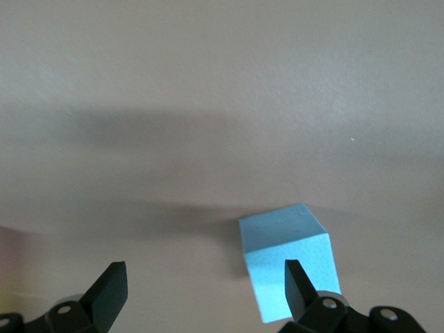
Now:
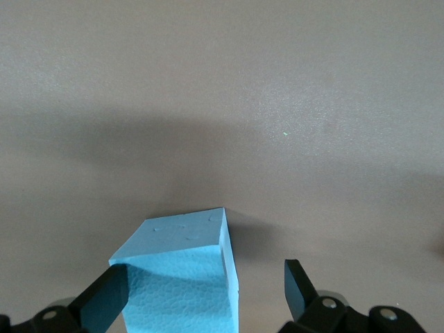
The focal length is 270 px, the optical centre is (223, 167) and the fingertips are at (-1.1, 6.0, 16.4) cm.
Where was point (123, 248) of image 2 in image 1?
[246, 244]
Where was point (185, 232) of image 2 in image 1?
[287, 226]
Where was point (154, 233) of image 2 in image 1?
[259, 229]
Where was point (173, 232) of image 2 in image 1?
[277, 227]
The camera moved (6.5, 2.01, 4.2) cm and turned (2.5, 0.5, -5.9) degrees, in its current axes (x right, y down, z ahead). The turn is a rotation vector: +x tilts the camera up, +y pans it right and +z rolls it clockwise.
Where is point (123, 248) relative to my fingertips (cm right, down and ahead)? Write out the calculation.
Same point in image 1: (246, 244)
Lens distortion: small
With the camera's turn undone = (246, 244) rotated by (-2.5, -0.5, 5.9) degrees = (235, 259)
Parallax in x = 235 - 123 = 112 px
Pixels from centre = 235 - 223 = 12 px
Depth = (focal length × move right - pixels from centre × move ahead) / parallax = (270 × 6.5 - 12 × 4.2) / 112 = (1755 - 50.4) / 112 = 1704.6 / 112 = 15.2 cm
Right of the camera = (x - centre x) × depth / focal length = (123 - 223) × 15.2 / 270 = -5.6 cm
Down from the camera = (y - centre y) × depth / focal length = (248 - 167) × 15.2 / 270 = 4.6 cm
From the fingertips = (right, down, depth) - fingertips = (-5.6, 4.6, 15.2) - (-1.1, 6.0, 16.4) = (-4.5, -1.4, -1.2) cm
Would the fingertips close on that exact spot? maybe
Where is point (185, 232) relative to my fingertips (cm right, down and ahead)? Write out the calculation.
Same point in image 1: (287, 226)
Lens distortion: small
With the camera's turn undone = (287, 226) rotated by (-2.5, -0.5, 5.9) degrees = (278, 245)
Parallax in x = 278 - 185 = 93 px
Pixels from centre = 278 - 223 = 55 px
Depth = (focal length × move right - pixels from centre × move ahead) / parallax = (270 × 6.5 - 55 × 4.2) / 93 = (1755 - 231) / 93 = 1524 / 93 = 16.4 cm
Right of the camera = (x - centre x) × depth / focal length = (185 - 223) × 16.4 / 270 = -2.3 cm
Down from the camera = (y - centre y) × depth / focal length = (232 - 167) × 16.4 / 270 = 3.9 cm
From the fingertips = (right, down, depth) - fingertips = (-2.3, 3.9, 16.4) - (-1.1, 6.0, 16.4) = (-1.2, -2.1, 0.0) cm
Would the fingertips close on that exact spot? no
